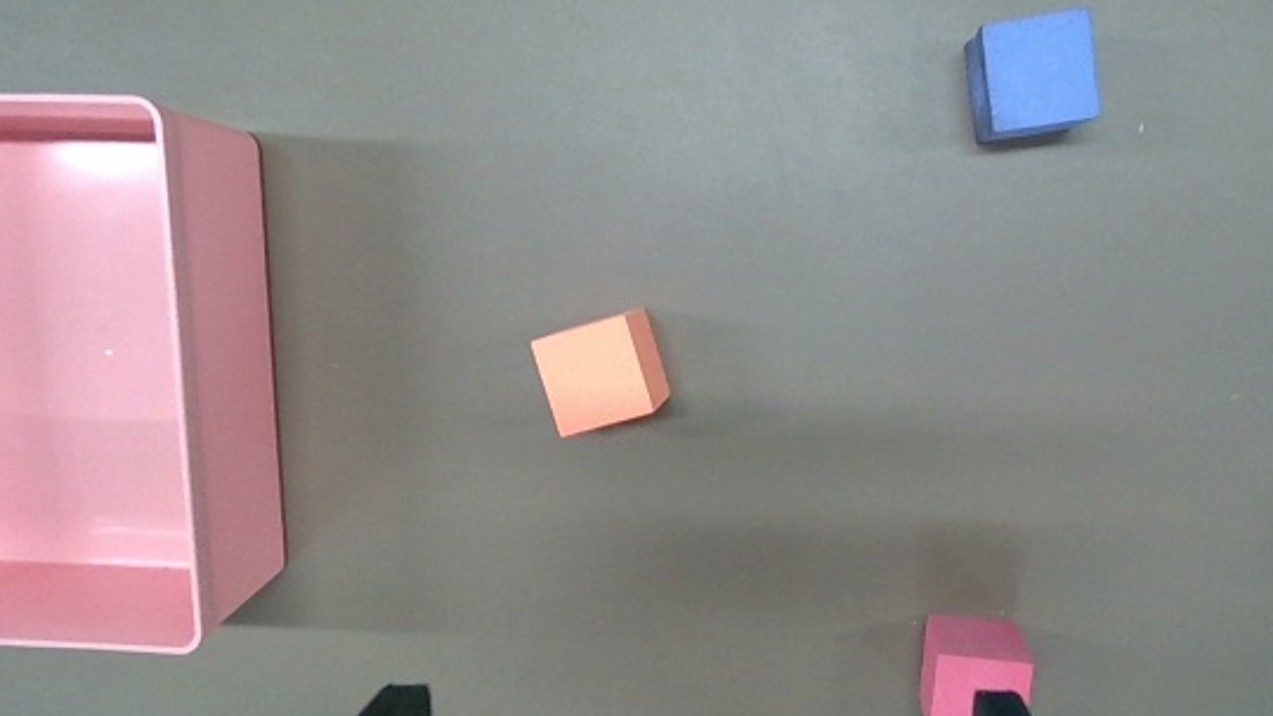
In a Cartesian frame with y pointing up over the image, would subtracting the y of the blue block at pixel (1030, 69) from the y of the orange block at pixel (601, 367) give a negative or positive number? negative
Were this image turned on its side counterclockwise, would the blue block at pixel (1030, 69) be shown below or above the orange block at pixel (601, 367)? above
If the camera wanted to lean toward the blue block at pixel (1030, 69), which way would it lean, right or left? right
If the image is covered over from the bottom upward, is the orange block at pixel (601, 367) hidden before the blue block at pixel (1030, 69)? yes
